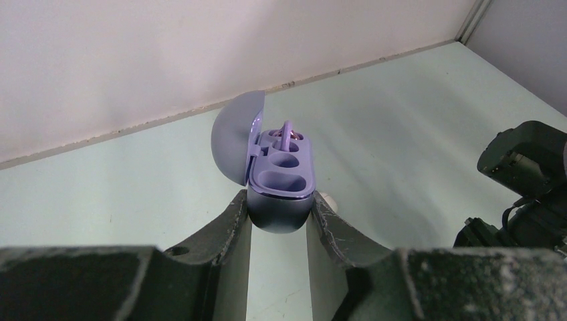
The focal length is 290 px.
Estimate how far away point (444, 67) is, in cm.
73.6
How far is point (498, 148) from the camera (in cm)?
30.4
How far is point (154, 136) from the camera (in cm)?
56.1
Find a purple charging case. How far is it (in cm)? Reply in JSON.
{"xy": [263, 164], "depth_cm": 12.6}
